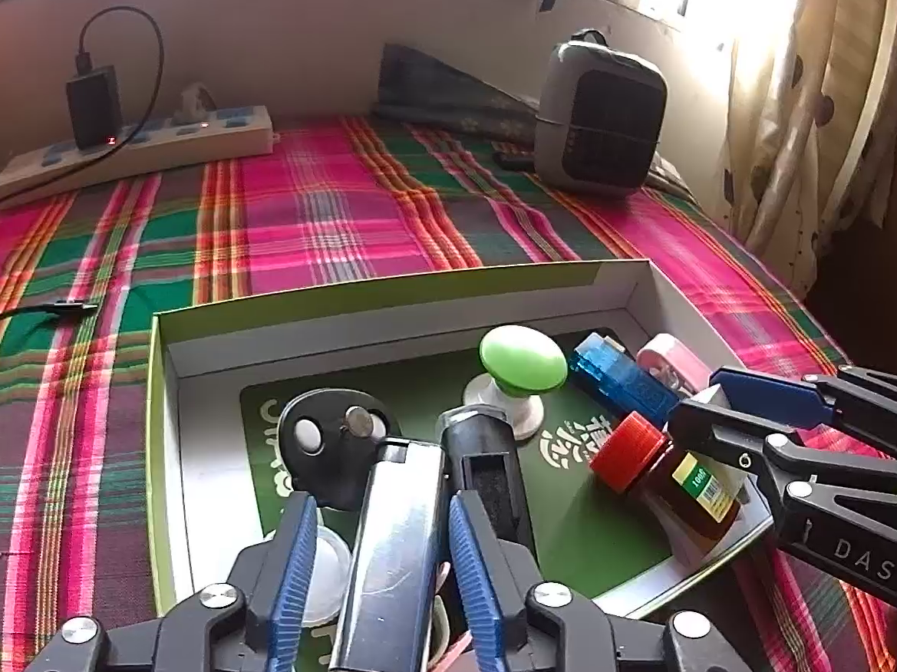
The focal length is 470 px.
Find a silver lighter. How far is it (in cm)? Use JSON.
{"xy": [387, 604], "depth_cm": 10.6}
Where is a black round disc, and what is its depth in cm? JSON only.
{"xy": [331, 472], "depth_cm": 13.7}
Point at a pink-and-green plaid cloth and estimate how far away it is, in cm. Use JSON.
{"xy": [3, 518], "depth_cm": 13.3}
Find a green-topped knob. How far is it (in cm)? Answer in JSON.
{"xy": [523, 358], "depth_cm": 16.4}
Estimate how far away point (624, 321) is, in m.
0.235
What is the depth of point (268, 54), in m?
0.375
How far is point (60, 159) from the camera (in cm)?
30.0
